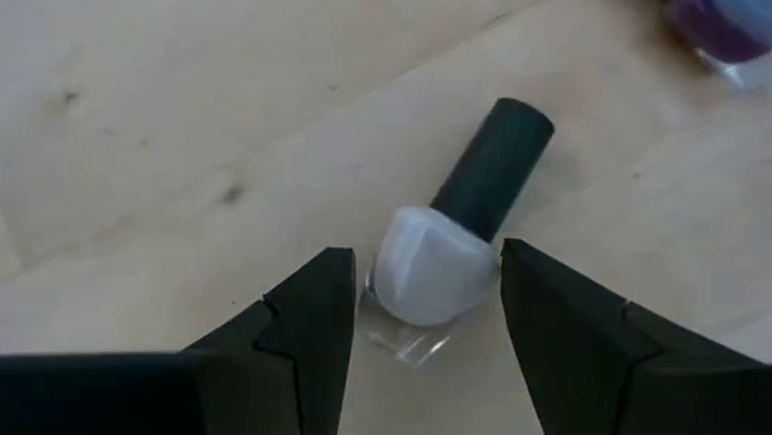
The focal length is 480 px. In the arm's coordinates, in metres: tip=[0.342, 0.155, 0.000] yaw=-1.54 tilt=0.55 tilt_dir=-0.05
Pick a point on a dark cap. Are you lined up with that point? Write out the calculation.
Dark cap: at (491, 172)
Where the gripper would land: (426, 256)
Offset right in the picture: about 0.014 m
Offset up in the picture: about 0.019 m
Picture right, in the arm's axes = (cos(yaw), sin(yaw)) = (cos(-1.54), sin(-1.54)) = (0.031, -1.000)
Picture up, in the arm's axes = (-sin(yaw), cos(yaw)) = (1.000, 0.031)
Move = offset right * picture right + offset up * picture up = 0.014 * (0.031, -1.000) + 0.019 * (1.000, 0.031) = (0.019, -0.013) m
Goal = tip + move = (0.342, 0.155) + (0.019, -0.013) = (0.361, 0.142) m
Length of the move = sqrt(0.019^2 + (-0.013)^2) = 0.023 m
Lined up (within 0.02 m)? 0.023 >= 0.02, so no
